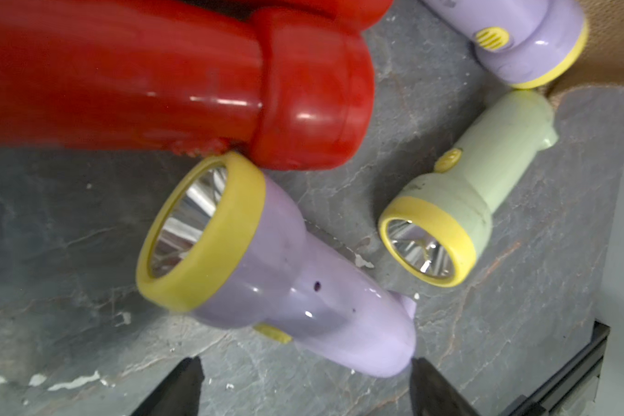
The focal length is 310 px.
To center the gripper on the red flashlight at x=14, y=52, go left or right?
For the red flashlight at x=14, y=52, it's left.
